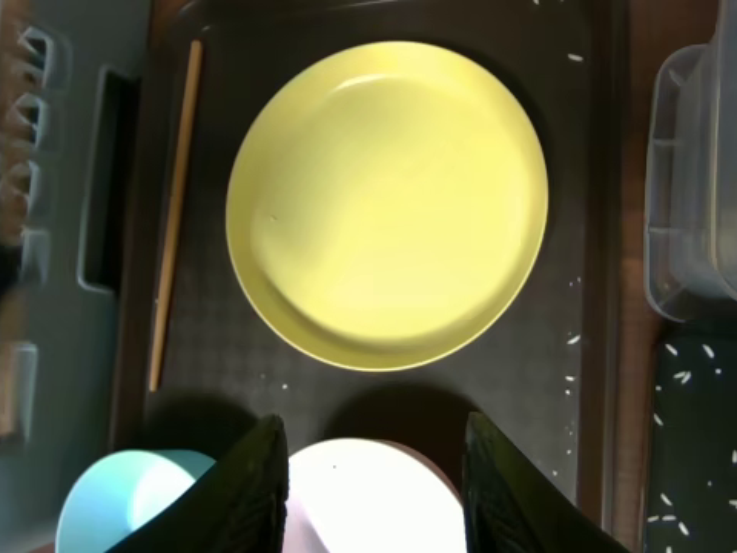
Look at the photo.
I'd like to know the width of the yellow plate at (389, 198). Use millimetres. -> 187 millimetres
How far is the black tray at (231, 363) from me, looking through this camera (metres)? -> 0.32 metres
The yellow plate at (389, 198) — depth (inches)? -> 12 inches
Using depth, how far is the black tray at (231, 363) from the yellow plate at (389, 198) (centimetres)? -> 14 centimetres
